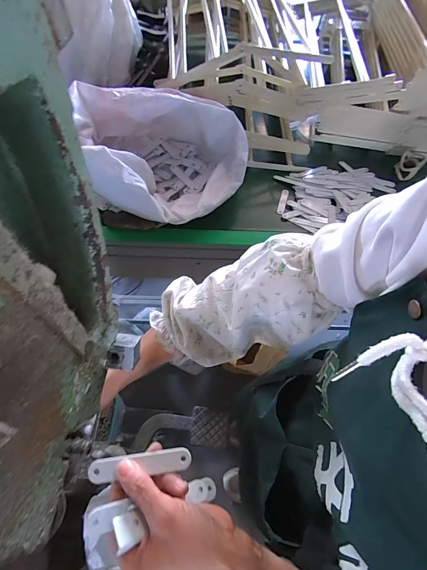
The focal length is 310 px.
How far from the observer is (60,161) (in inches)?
5.56

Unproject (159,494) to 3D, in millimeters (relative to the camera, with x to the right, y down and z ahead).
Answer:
(-44, 172, 255)

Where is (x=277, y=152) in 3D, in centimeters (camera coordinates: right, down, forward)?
(18.2, -37.8, 88.1)

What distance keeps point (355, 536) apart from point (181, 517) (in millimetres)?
134

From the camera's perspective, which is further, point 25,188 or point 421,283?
point 421,283

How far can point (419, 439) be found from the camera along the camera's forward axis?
0.148 metres

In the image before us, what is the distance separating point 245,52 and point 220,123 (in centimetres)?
15.2

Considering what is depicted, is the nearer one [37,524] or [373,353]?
[37,524]

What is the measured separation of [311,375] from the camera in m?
0.442

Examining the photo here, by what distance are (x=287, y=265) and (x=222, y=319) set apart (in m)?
0.107

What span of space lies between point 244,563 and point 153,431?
3.088 feet

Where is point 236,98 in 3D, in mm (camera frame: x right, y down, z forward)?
(62, -497, 823)

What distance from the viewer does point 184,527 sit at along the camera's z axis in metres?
0.242

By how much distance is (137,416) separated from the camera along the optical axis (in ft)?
3.972

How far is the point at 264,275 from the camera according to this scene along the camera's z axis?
0.294 m

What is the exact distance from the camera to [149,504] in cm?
24.8

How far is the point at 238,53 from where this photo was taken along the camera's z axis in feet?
2.280

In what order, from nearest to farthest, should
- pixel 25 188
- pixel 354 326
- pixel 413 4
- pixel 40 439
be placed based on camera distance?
pixel 40 439, pixel 25 188, pixel 354 326, pixel 413 4

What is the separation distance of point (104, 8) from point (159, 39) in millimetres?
191

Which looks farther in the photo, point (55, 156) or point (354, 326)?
point (354, 326)

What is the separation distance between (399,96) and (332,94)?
0.529ft

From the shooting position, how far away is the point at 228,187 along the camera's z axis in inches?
28.07

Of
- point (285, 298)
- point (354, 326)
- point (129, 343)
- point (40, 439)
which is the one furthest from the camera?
point (285, 298)
